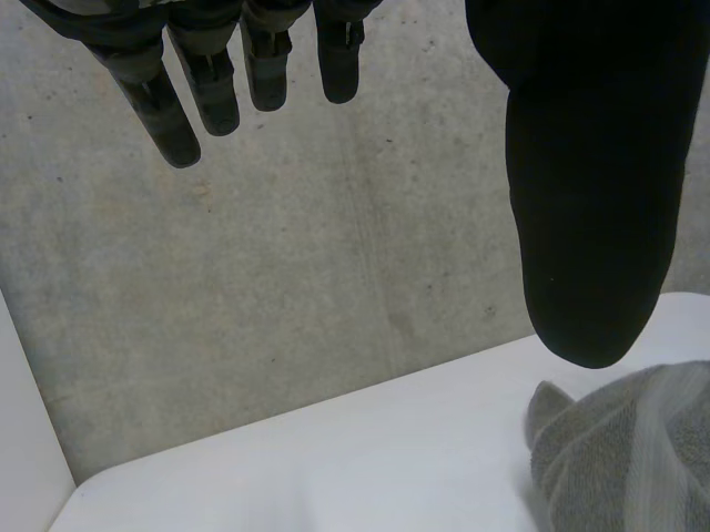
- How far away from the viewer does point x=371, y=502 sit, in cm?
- Approximately 53.7 centimetres.
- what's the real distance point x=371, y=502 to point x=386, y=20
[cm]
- Approximately 73.5 centimetres.
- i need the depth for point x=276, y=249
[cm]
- Approximately 73.7 centimetres.
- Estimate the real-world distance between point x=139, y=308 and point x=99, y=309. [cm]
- Approximately 5.9 centimetres.
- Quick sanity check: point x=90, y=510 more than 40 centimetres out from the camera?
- Yes.
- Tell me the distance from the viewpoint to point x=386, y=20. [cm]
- Approximately 72.8 centimetres.
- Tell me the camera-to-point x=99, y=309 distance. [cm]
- Approximately 68.5 centimetres.
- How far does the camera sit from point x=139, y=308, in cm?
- Approximately 69.9 centimetres.
